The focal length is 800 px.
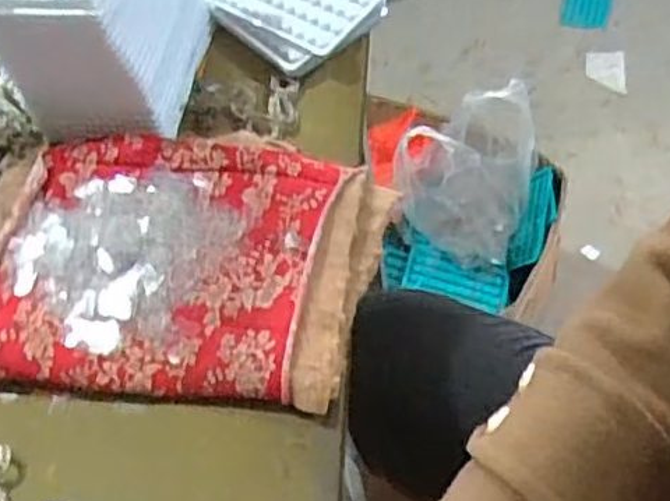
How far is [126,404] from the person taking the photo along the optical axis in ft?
1.431

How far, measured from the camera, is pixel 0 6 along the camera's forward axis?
18.17 inches

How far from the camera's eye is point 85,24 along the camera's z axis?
1.506ft

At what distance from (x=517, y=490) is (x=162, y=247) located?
10.45 inches

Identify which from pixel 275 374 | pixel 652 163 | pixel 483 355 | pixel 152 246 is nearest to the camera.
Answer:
pixel 275 374

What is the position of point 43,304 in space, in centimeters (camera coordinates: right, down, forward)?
(-16.1, 3.0, 45.5)

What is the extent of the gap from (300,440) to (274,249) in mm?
111

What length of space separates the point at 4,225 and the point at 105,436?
0.151 m

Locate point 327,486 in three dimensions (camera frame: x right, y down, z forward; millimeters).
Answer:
(-4, 116, 396)

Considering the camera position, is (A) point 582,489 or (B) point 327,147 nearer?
(A) point 582,489

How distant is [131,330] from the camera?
442 millimetres

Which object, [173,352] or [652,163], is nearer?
[173,352]

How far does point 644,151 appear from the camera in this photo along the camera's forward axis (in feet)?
4.356

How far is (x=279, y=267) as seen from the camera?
45.3 centimetres

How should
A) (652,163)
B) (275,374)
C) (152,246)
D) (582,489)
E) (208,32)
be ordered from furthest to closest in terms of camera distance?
(652,163), (208,32), (152,246), (275,374), (582,489)

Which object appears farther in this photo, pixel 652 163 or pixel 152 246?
pixel 652 163

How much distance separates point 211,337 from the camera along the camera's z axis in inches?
17.10

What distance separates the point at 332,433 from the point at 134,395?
10.8 centimetres

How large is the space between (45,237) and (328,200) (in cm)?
16.6

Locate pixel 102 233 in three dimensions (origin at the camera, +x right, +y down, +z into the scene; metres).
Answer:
(-0.134, -0.010, 0.471)

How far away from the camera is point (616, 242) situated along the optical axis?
4.143 ft

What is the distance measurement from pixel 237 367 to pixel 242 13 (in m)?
0.287

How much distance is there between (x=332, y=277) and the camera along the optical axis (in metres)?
0.448
